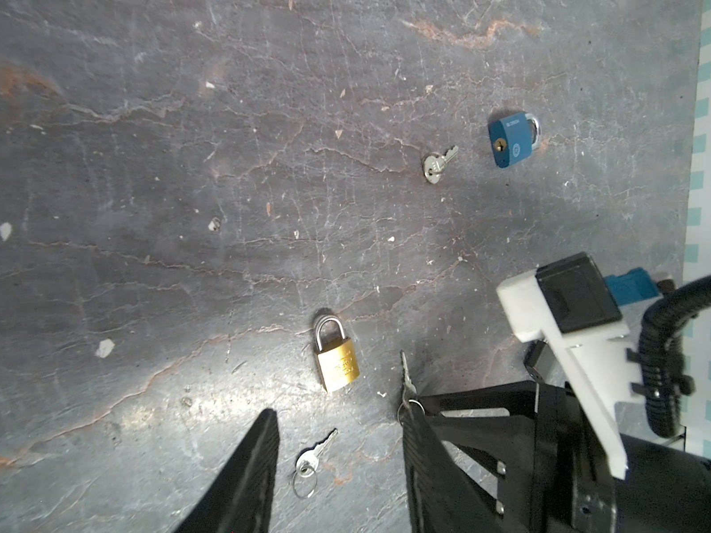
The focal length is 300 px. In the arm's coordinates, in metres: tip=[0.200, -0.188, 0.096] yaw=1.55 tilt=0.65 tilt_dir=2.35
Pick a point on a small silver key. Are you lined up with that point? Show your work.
Small silver key: pixel (435, 163)
Going straight down, the gripper lands at: (262, 348)
Offset right in the image ≈ 0.132 m
Offset up in the image ≈ 0.116 m
Image right, in the arm's axes = (cos(yaw), sin(yaw)) = (cos(1.55), sin(1.55)) = (0.021, 1.000)
Image up, in the arm's axes = (-sin(yaw), cos(yaw)) = (-1.000, 0.021)
Move = offset right × image right + offset up × image up = 0.132 × (0.021, 1.000) + 0.116 × (-1.000, 0.021) = (-0.113, 0.134) m
New position = tip + move = (0.200, -0.188) + (-0.113, 0.134) = (0.087, -0.054) m
Length of the move = √((-0.113)² + 0.134²) = 0.175 m
Lined up (within 0.02 m)? 0.175 ≥ 0.02, so no
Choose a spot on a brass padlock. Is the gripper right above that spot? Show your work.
Brass padlock: pixel (337, 356)
Going straight down, the gripper lands at: (262, 348)
Offset right in the image ≈ 0.043 m
Offset up in the image ≈ -0.008 m
Image right, in the arm's axes = (cos(yaw), sin(yaw)) = (cos(1.55), sin(1.55)) = (0.021, 1.000)
Image up, in the arm's axes = (-sin(yaw), cos(yaw)) = (-1.000, 0.021)
Move = offset right × image right + offset up × image up = 0.043 × (0.021, 1.000) + (-0.008) × (-1.000, 0.021) = (0.009, 0.043) m
New position = tip + move = (0.200, -0.188) + (0.009, 0.043) = (0.209, -0.145) m
Length of the move = √(0.009² + 0.043²) = 0.044 m
Lined up (within 0.02 m)? 0.044 ≥ 0.02, so no
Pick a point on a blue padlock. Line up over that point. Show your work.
Blue padlock: pixel (515, 132)
Going straight down, the gripper lands at: (262, 348)
Offset right in the image ≈ 0.209 m
Offset up in the image ≈ 0.147 m
Image right, in the arm's axes = (cos(yaw), sin(yaw)) = (cos(1.55), sin(1.55)) = (0.021, 1.000)
Image up, in the arm's axes = (-sin(yaw), cos(yaw)) = (-1.000, 0.021)
Move = offset right × image right + offset up × image up = 0.209 × (0.021, 1.000) + 0.147 × (-1.000, 0.021) = (-0.143, 0.212) m
New position = tip + move = (0.200, -0.188) + (-0.143, 0.212) = (0.057, 0.024) m
Length of the move = √((-0.143)² + 0.212²) = 0.256 m
Lined up before moving (within 0.02 m)? 0.256 ≥ 0.02, so no
